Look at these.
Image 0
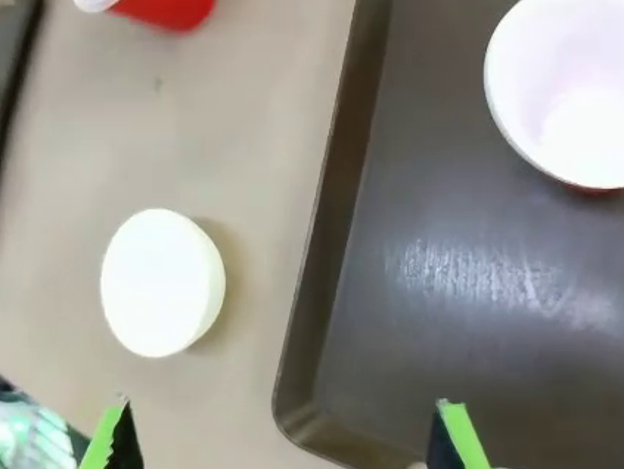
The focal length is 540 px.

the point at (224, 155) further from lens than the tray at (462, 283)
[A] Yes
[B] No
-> [A]
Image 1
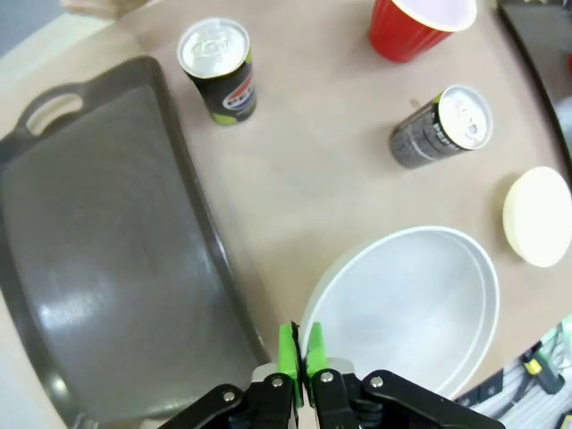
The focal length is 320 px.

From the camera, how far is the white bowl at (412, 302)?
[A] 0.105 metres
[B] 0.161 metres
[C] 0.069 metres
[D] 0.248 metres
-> [B]
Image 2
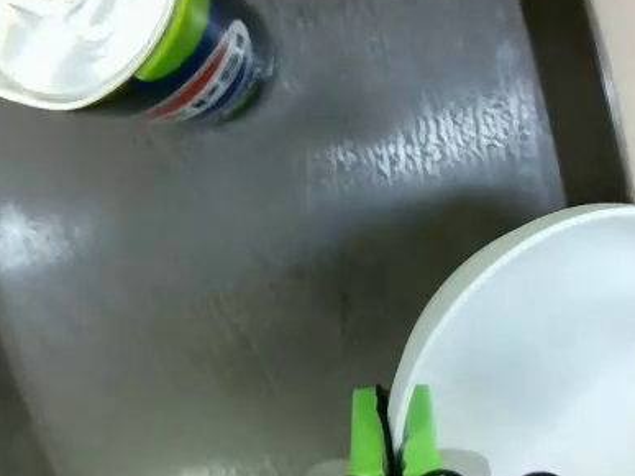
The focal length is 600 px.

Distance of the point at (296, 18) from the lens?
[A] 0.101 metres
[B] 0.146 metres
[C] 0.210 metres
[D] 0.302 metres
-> [C]
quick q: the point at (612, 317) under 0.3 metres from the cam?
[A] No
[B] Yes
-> [B]
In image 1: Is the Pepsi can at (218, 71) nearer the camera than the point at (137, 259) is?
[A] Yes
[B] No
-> [A]
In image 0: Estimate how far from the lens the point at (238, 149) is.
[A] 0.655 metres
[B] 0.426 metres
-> [B]
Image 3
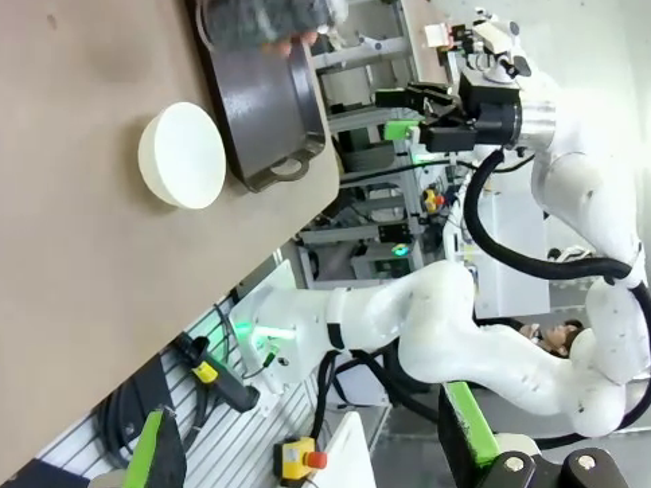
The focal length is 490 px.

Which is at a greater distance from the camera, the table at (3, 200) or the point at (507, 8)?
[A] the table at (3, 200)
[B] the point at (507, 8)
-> [B]
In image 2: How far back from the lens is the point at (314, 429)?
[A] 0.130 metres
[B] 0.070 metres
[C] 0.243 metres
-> [C]
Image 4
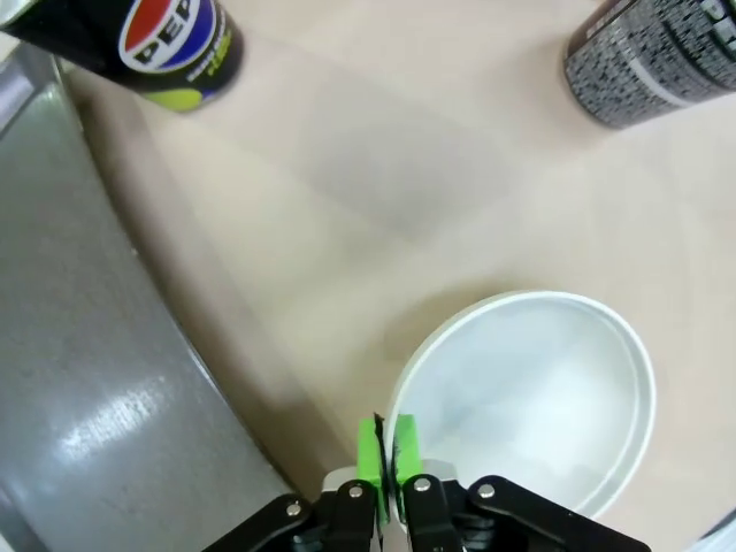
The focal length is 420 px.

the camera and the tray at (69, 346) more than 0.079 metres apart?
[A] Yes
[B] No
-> [A]
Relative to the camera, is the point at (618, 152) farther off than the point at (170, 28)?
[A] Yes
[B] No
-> [A]
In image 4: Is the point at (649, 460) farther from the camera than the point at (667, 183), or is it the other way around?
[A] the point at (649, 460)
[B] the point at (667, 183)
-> [A]
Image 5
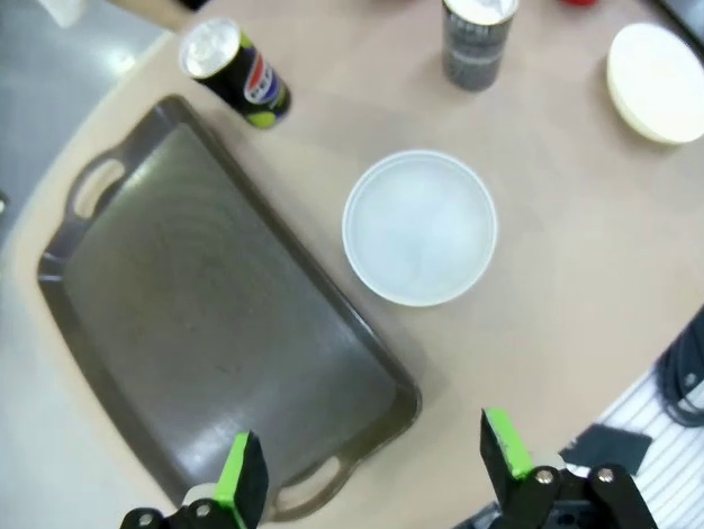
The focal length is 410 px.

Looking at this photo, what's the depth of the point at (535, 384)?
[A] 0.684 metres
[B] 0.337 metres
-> [B]
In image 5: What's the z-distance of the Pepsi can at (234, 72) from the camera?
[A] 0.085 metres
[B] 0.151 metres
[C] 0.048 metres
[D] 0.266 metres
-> [D]
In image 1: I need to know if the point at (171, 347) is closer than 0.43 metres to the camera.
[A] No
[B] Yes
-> [B]
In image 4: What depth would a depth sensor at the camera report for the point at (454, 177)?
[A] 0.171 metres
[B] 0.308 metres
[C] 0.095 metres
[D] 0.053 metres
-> [A]
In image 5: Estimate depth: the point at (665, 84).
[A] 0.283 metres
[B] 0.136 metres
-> [A]
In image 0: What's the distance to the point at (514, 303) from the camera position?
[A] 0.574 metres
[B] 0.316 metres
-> [B]
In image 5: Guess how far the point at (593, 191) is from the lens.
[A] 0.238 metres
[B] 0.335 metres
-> [B]
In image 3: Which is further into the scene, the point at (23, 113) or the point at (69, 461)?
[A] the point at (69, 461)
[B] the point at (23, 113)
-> [A]
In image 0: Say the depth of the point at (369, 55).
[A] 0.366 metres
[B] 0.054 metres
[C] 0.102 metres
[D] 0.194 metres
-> [A]
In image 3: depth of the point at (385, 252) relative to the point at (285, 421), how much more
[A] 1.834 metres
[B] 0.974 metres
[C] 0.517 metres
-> [A]
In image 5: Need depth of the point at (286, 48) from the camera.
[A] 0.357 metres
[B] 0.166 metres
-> [A]
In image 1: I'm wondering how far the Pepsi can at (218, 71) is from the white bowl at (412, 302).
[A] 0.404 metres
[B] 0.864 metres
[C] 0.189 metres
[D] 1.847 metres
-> [C]
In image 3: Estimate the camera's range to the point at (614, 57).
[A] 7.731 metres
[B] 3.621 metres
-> [B]
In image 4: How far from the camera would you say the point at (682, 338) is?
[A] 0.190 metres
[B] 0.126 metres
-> [A]
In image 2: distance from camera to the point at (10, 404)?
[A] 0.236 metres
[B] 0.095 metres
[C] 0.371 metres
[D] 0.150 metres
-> [A]
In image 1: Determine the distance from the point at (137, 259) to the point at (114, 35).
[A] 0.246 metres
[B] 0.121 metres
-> [A]
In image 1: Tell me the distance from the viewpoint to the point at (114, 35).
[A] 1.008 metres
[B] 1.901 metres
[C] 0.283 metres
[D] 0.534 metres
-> [C]
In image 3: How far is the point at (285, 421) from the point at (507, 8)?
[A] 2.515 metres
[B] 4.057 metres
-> [B]
